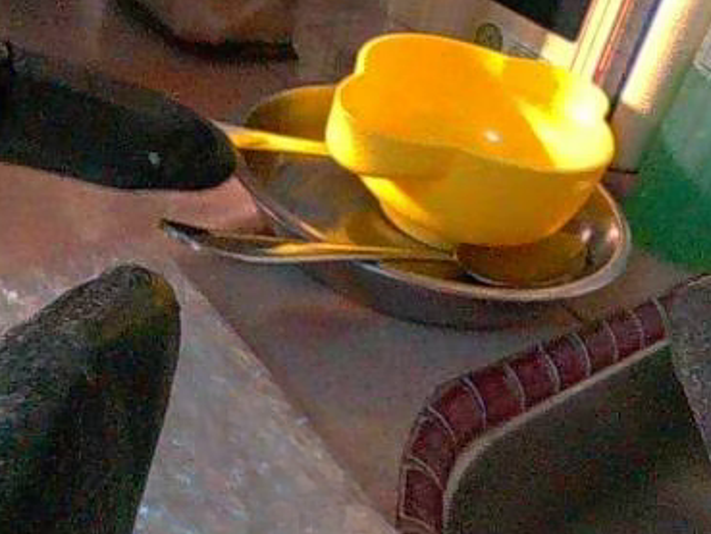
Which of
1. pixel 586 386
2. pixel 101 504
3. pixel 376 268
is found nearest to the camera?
pixel 101 504

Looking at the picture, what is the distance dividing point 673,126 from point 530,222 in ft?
0.36

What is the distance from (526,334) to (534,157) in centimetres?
8.5

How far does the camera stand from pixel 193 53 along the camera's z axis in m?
0.43

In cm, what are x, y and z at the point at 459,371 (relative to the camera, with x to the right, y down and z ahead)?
(3.4, 3.4, 25.8)

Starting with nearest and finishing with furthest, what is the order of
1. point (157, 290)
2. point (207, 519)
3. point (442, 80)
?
point (157, 290), point (207, 519), point (442, 80)

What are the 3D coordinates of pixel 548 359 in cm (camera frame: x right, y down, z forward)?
(6.8, 3.3, 27.8)

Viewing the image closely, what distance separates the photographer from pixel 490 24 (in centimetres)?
41.4

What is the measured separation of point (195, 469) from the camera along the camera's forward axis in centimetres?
18.2

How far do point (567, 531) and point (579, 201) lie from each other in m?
0.17

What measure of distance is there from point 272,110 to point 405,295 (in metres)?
0.12

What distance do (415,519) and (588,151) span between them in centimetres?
16.5

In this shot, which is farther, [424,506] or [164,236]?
[164,236]

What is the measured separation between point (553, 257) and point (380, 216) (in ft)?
0.23

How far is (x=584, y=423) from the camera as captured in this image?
1.008 ft

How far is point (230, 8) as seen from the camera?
0.41m

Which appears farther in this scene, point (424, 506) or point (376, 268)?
point (376, 268)

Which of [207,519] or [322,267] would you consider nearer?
[207,519]

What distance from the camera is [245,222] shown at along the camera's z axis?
0.30 m

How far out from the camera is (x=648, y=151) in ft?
1.18

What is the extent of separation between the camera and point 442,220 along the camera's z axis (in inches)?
11.06

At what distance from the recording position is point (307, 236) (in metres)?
0.26

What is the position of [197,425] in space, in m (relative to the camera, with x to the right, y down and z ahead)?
(-0.039, 0.039, 0.192)
